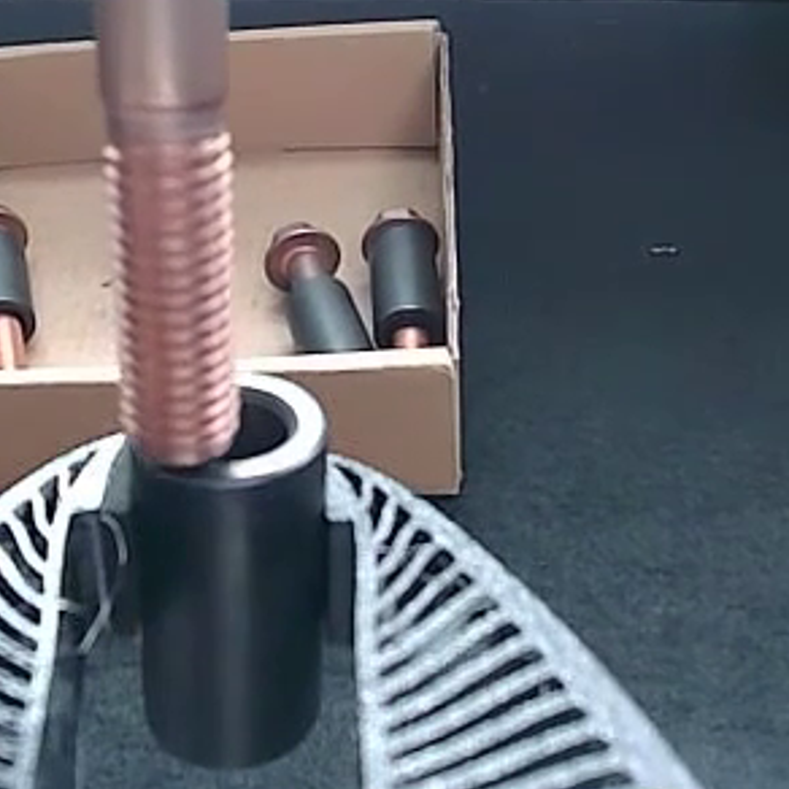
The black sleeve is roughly 0.020 m across.
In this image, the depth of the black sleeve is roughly 0.116 m.
